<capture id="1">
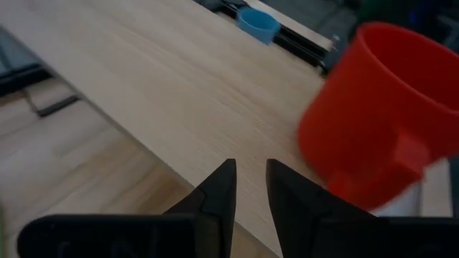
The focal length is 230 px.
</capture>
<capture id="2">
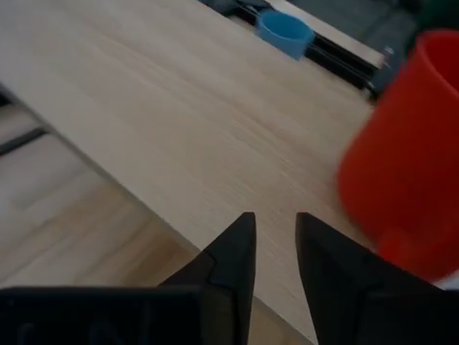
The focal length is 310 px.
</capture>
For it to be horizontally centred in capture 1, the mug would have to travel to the left.
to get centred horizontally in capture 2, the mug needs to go left.
